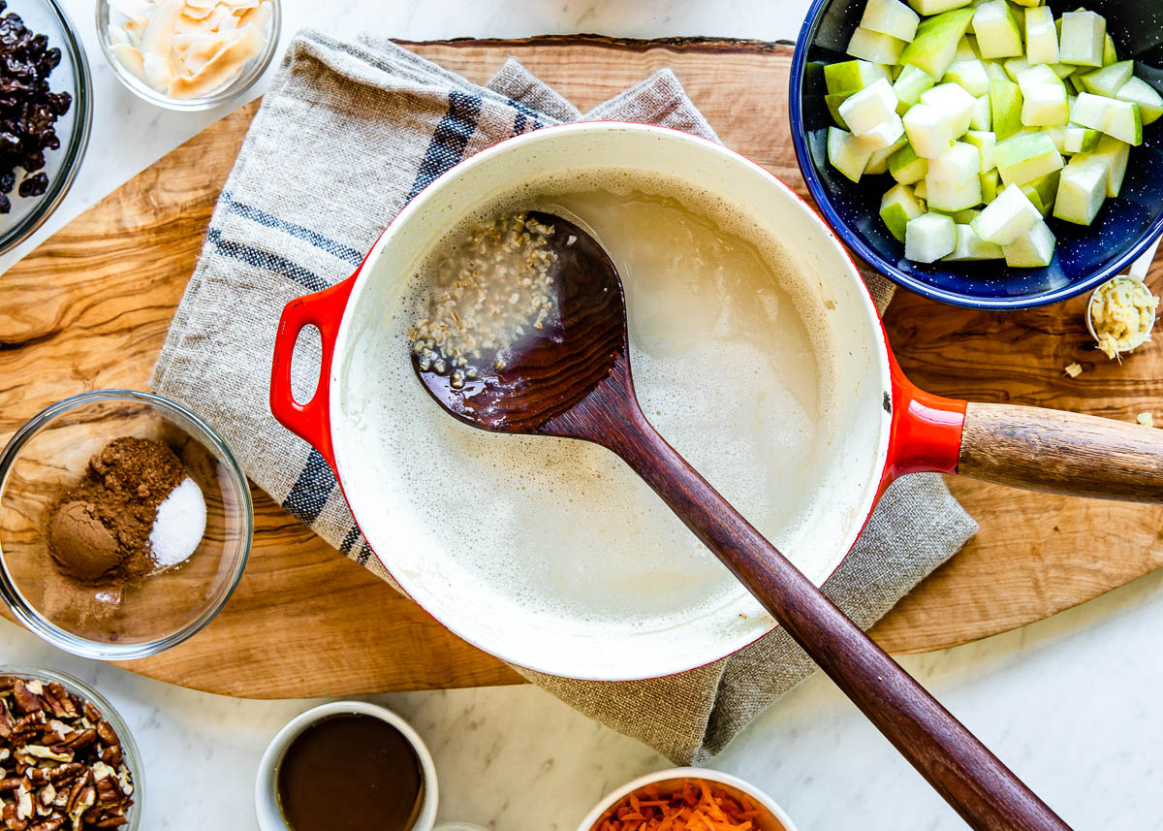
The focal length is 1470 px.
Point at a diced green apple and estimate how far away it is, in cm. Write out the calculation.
Position in the image: (937, 41)
Edge pixels: (917, 65), (966, 9)
Size in the image = sqrt((966 - 917)^2 + (65 - 9)^2) = 74 px
True size ≈ 2.8 cm
Distance = focal length * true size / size in the image = 1470 * 2.8 / 74 = 55.6 cm
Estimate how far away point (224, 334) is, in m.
0.556
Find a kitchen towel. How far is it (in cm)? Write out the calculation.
Position in the image: (330, 224)
Edge pixels: (249, 143), (813, 666)
Size in the image = sqrt((813 - 249)^2 + (666 - 143)^2) = 769 px
True size ≈ 29.1 cm
Distance = focal length * true size / size in the image = 1470 * 29.1 / 769 = 55.6 cm
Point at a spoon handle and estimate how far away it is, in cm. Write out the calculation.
Position in the image: (833, 640)
Edge pixels: (593, 399), (1068, 829)
Size in the image = sqrt((1068 - 593)^2 + (829 - 399)^2) = 641 px
True size ≈ 19.3 cm
Distance = focal length * true size / size in the image = 1470 * 19.3 / 641 = 44.3 cm
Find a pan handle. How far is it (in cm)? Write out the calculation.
Position in the image: (280, 366)
Edge pixels: (301, 437), (318, 291)
Size in the image = sqrt((318 - 301)^2 + (437 - 291)^2) = 147 px
True size ≈ 4.9 cm
Distance = focal length * true size / size in the image = 1470 * 4.9 / 147 = 49.0 cm
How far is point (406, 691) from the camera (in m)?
0.594
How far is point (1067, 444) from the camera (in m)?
0.447
